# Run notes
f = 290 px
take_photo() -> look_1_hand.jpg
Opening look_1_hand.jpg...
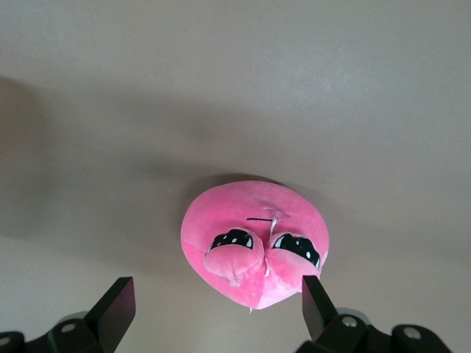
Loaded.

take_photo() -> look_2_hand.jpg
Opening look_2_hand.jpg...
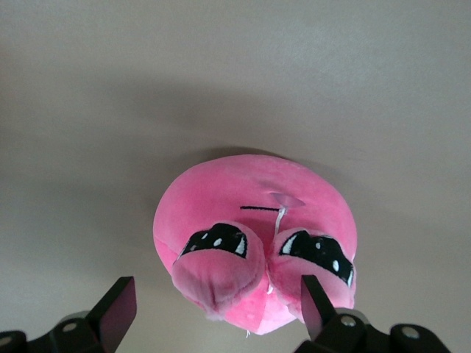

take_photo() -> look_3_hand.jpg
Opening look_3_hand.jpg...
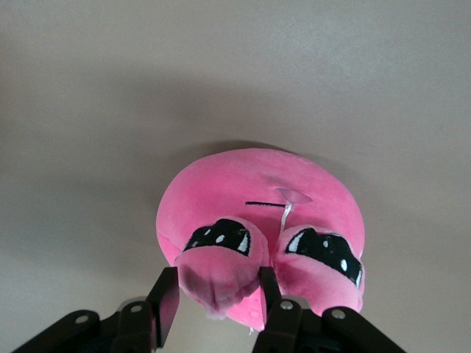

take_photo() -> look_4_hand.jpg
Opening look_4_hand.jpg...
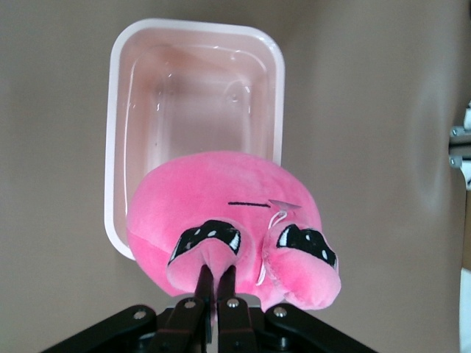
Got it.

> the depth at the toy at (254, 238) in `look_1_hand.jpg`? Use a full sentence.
The distance between the lens and the toy at (254, 238) in `look_1_hand.jpg` is 0.270 m.
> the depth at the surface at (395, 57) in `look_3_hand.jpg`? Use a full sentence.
The surface at (395, 57) in `look_3_hand.jpg` lies at roughly 0.261 m from the camera.
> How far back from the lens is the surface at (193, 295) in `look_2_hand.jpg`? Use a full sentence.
By my estimate, the surface at (193, 295) in `look_2_hand.jpg` is 0.168 m from the camera.
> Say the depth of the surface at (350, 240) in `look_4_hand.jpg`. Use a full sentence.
The surface at (350, 240) in `look_4_hand.jpg` sits 0.548 m from the camera.
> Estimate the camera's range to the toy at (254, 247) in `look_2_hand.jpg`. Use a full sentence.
Relative to the camera, the toy at (254, 247) in `look_2_hand.jpg` sits at a depth of 0.183 m.
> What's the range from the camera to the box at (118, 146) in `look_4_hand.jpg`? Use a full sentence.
The box at (118, 146) in `look_4_hand.jpg` appears at a camera distance of 0.382 m.
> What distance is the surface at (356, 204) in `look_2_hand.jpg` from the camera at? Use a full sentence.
In camera coordinates, the surface at (356, 204) in `look_2_hand.jpg` has a depth of 0.321 m.
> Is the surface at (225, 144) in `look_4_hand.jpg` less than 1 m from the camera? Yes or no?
yes
